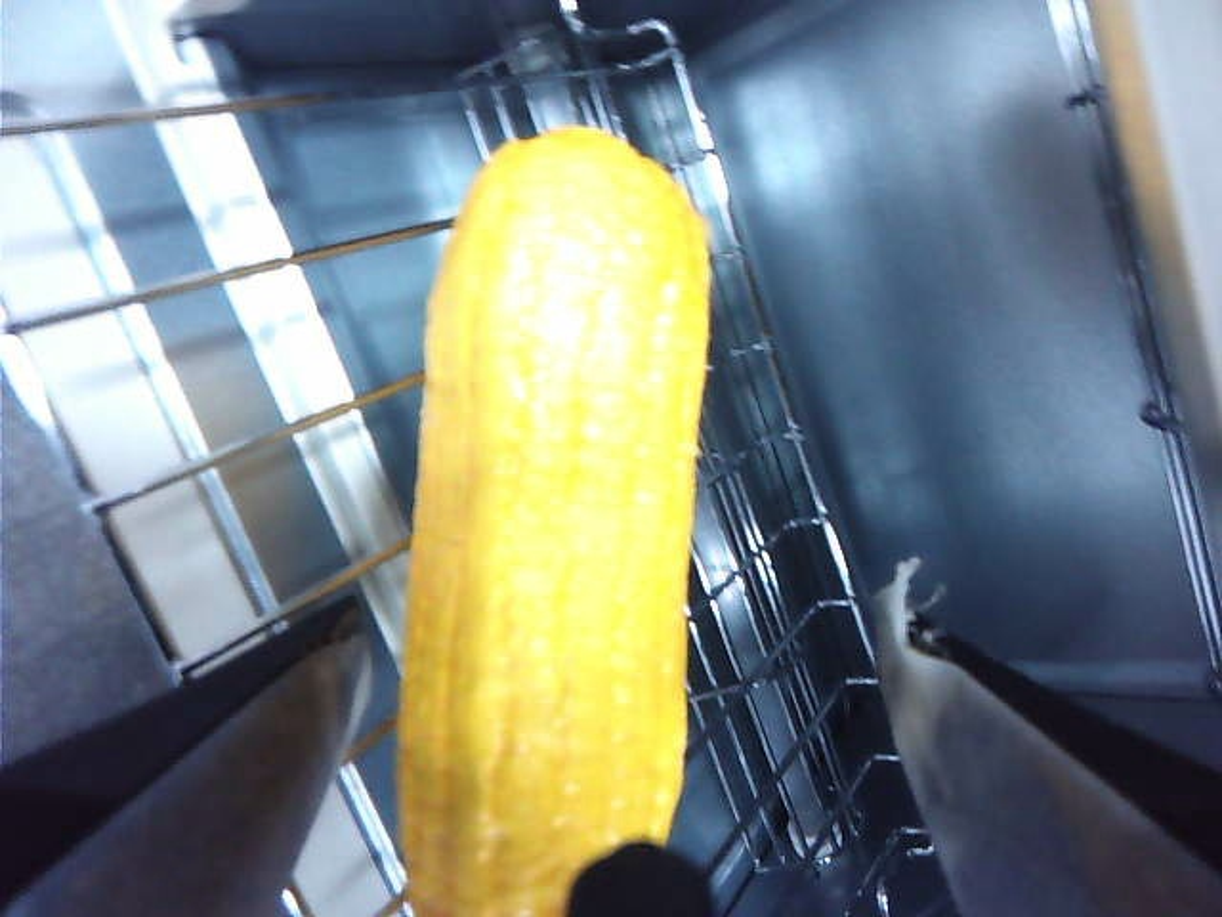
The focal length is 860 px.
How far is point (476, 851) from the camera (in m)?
0.114
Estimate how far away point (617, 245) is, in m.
0.118
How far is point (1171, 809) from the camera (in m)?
0.078
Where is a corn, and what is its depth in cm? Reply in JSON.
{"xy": [566, 342], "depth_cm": 11.5}
